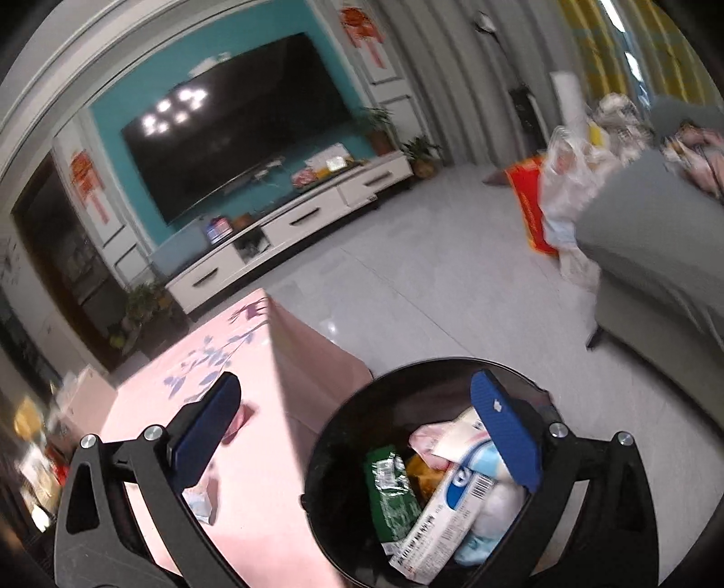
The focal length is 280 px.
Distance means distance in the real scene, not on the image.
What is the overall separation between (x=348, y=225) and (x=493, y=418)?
77.74 inches

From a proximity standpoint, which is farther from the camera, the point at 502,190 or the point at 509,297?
the point at 502,190

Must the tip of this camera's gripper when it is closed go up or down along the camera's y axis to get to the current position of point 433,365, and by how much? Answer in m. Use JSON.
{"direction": "down", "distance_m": 0.032}

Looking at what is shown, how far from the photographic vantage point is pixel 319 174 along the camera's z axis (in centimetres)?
199.6

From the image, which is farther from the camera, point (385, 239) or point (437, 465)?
point (385, 239)

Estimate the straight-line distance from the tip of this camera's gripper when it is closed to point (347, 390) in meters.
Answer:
0.565

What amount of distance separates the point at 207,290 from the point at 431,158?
7.031 ft

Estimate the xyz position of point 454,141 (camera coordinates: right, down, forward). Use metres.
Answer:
(0.853, -1.355, 2.132)

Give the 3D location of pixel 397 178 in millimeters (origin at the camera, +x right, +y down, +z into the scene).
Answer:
(297, -868, 1987)

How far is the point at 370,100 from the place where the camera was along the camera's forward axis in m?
1.931

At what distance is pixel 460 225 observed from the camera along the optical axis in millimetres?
1339

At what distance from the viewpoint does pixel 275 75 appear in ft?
5.127

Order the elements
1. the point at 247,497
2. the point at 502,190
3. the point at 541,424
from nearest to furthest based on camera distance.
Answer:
the point at 541,424
the point at 247,497
the point at 502,190

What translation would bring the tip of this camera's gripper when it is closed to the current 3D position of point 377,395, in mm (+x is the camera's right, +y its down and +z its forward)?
(18, 66, 137)

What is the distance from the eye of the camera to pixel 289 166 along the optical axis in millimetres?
1927

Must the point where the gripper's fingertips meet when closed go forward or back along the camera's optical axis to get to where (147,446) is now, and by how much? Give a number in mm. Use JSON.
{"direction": "back", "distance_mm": 77}

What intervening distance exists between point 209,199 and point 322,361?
5.880ft

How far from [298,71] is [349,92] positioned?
460mm

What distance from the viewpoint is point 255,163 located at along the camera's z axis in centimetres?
181.4

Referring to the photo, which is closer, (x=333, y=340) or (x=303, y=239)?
(x=333, y=340)

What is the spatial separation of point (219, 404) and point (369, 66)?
8.546 ft

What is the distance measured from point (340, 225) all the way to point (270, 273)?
2.020 feet

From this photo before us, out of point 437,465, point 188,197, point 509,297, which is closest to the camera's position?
point 437,465

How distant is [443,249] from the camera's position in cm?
121.7

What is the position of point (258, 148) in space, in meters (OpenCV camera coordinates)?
(-0.749, -1.071, 1.773)

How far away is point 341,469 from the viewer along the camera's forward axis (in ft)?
0.810

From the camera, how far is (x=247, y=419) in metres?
0.296
